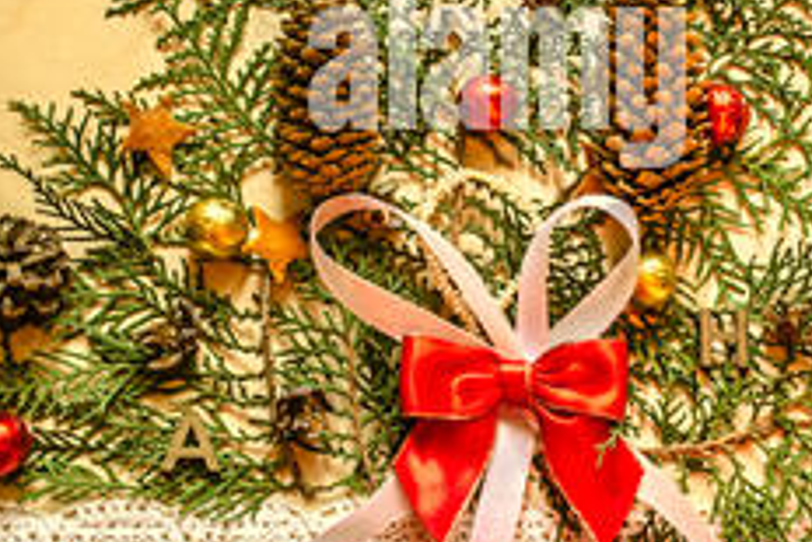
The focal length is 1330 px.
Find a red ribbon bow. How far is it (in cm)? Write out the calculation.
Pixel: (537, 389)
Edges: (404, 410), (635, 456)
Apparent size = sqrt((635 - 404)^2 + (456 - 410)^2) = 236 px
Actual size ≈ 8.4 cm
Distance = focal length * actual size / apparent size = 1330 * 8.4 / 236 = 47.3 cm
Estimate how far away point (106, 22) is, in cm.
50.8
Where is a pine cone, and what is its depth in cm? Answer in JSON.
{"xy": [652, 117], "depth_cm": 48.9}
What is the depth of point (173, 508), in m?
0.485
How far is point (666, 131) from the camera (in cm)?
48.8
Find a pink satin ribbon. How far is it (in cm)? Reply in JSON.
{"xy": [509, 421], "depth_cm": 48.8}
